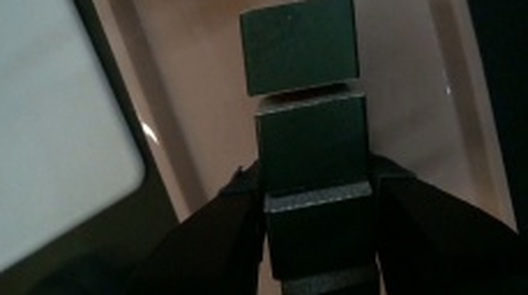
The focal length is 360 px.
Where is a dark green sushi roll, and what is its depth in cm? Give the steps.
Location: (305, 49)
Endpoints: (244, 54), (355, 36)
Apparent span = √((355 - 244)² + (54 - 36)²) = 112 px
True span ≈ 3.1 cm
Distance = focal length · true span / apparent span = 360 · 3.1 / 112 = 10.0 cm
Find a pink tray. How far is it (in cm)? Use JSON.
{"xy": [404, 24], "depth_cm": 17.7}
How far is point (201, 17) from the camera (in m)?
0.175
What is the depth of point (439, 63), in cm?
18.1
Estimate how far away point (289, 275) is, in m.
0.107
